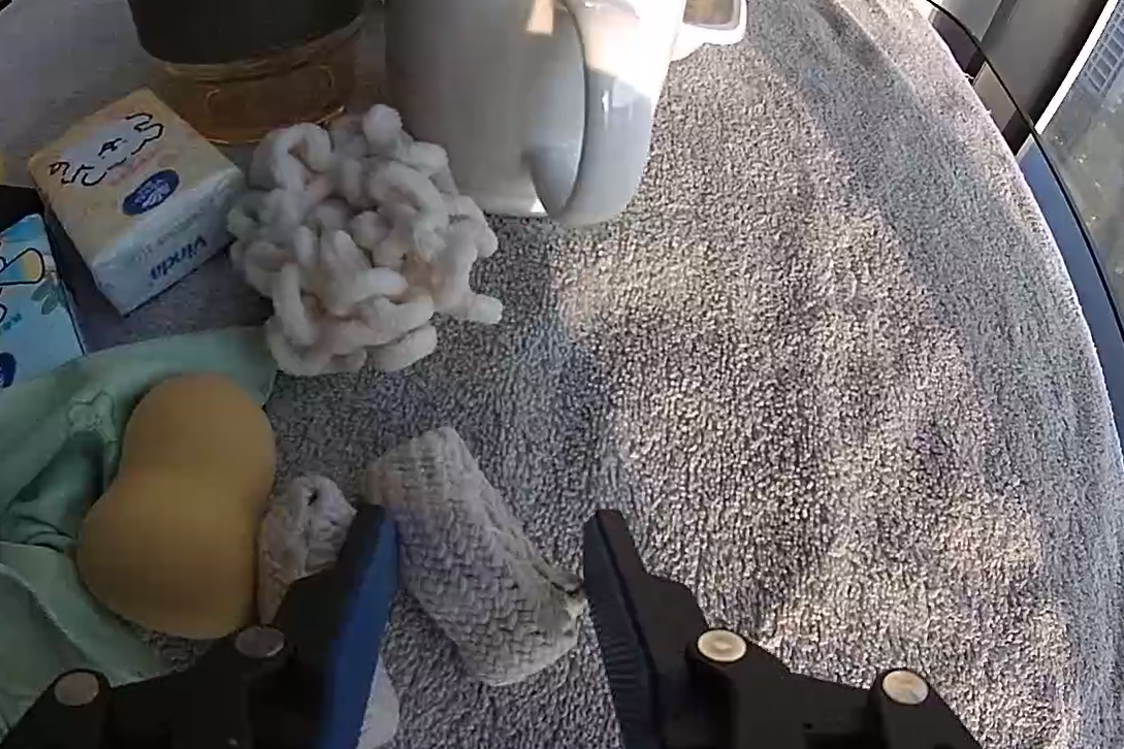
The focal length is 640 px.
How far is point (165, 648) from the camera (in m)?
0.112
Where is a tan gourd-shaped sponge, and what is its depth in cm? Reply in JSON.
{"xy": [167, 546], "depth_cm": 10.4}
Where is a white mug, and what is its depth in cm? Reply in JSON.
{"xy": [535, 29], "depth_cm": 13.9}
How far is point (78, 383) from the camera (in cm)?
11.2
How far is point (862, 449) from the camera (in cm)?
16.0
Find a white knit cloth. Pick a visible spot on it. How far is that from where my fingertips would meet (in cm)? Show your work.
Where the fingertips would meet: pixel (492, 540), depth: about 12.9 cm
White knit cloth: pixel (512, 612), depth: about 11.8 cm
Forward = object depth - fingertip depth = 11.8 - 12.9 = -1.1 cm
Right of the fingertips: about 0.4 cm
Down from the fingertips: about 1.2 cm
Distance = sqrt(forward^2 + right^2 + down^2) = sqrt((-1.1)^2 + 0.4^2 + 1.2^2) = 1.7 cm
